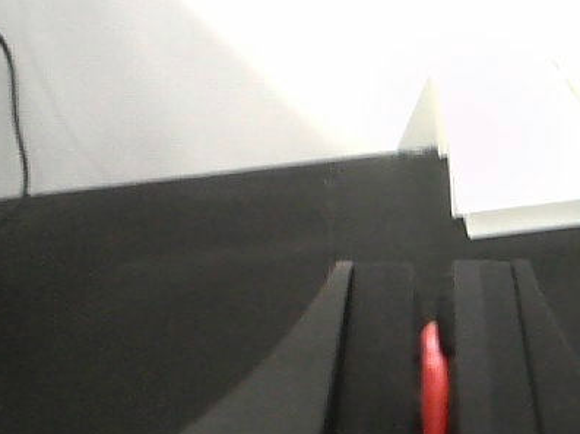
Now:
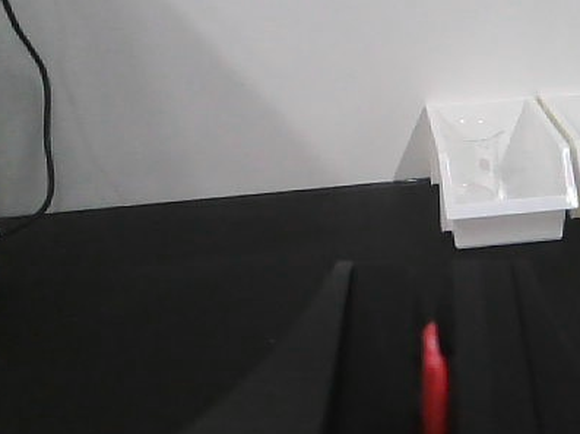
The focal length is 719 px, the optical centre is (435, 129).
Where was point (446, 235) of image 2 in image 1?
[457, 222]
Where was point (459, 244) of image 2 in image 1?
[472, 233]
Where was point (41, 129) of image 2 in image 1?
[10, 108]
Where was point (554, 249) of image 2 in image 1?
[574, 237]
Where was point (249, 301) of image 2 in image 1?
[246, 306]
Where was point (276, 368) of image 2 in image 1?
on the gripper
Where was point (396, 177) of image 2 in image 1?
[401, 146]
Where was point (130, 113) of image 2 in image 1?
[106, 88]
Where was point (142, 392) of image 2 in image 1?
[133, 422]
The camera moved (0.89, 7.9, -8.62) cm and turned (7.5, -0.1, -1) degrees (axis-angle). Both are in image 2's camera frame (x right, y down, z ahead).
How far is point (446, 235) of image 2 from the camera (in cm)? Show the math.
Match in image 1: (457, 222)
Lens distortion: small
With the camera's turn undone = (457, 222) rotated by (-7.5, 0.1, 1) degrees = (456, 320)
Disparity in y = 320 - 235 = 85 px
Pixels from centre = 320 - 129 = 191 px
Depth = (focal length × move down - pixels from centre × move ahead) / disparity = (719 × 7.9 - 191 × (-8.62)) / 85 = (5680.1 - (-1646.42)) / 85 = 7326.52 / 85 = 86.2 cm
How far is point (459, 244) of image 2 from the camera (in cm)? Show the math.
Match in image 1: (472, 233)
Lens distortion: small
With the camera's turn undone = (472, 233) rotated by (-7.5, 0.1, 1) degrees = (472, 332)
Disparity in y = 332 - 244 = 88 px
Pixels from centre = 332 - 129 = 203 px
Depth = (focal length × move down - pixels from centre × move ahead) / disparity = (719 × 7.9 - 203 × (-8.62)) / 88 = (5680.1 - (-1749.86)) / 88 = 7429.96 / 88 = 84.4 cm
